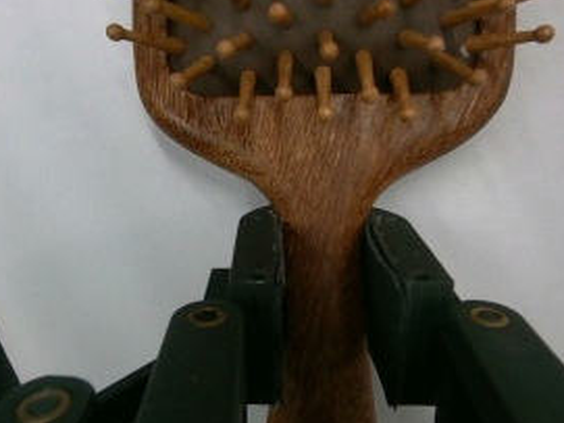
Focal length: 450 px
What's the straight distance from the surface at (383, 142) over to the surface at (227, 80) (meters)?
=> Around 0.031m.
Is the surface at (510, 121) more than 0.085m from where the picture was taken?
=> Yes.
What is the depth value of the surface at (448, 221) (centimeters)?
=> Around 11.0cm.
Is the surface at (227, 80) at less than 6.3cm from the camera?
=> No.
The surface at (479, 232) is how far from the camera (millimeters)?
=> Around 110mm.
